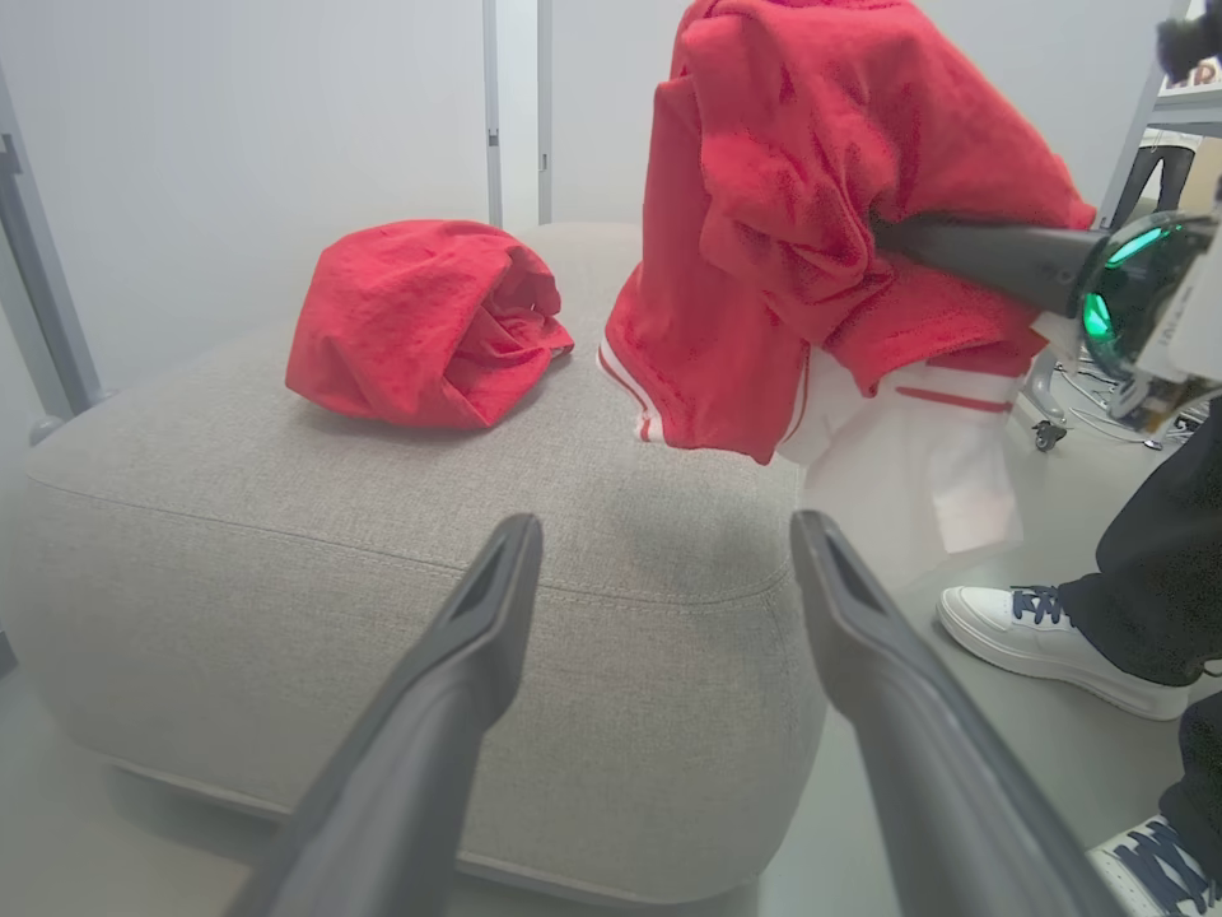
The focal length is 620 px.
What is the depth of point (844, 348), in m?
0.204
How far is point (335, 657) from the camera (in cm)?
33.0
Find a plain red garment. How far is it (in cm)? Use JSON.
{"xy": [430, 335], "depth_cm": 35.8}
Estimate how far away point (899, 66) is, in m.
0.159
